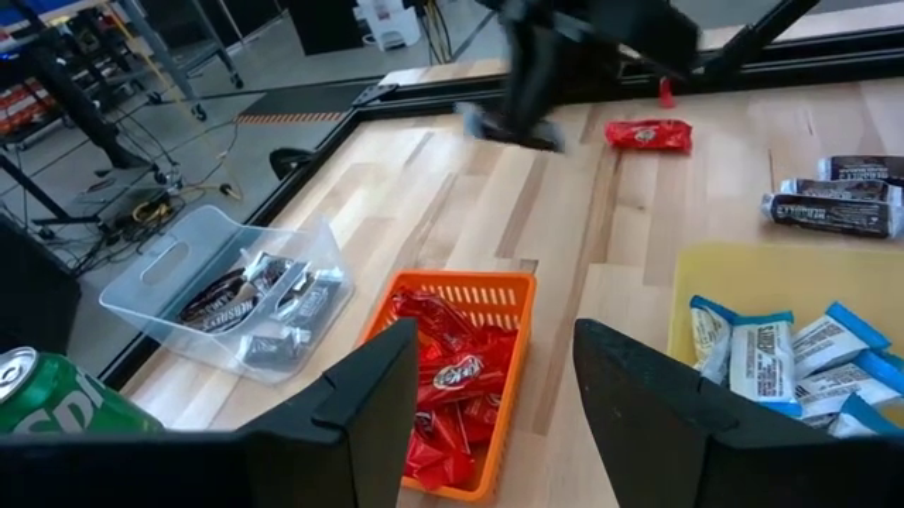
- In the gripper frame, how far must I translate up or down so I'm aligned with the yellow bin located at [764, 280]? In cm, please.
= down by 5.4
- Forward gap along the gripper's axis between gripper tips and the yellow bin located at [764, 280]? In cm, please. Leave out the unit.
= 16.6
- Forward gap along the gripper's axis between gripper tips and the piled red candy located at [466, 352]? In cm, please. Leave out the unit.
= 17.2
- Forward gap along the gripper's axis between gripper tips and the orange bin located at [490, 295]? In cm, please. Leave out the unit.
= 21.0
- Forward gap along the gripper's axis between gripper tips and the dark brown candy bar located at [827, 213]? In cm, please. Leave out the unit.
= 23.6
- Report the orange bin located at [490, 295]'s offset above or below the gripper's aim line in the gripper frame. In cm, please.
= down by 8.5
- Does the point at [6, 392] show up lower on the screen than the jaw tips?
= Yes
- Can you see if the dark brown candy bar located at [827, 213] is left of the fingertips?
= No
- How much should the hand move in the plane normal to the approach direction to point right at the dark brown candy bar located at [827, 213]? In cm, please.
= right by 26.8, down by 2.9
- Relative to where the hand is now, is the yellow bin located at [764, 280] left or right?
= right
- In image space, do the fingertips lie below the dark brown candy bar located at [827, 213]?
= Yes
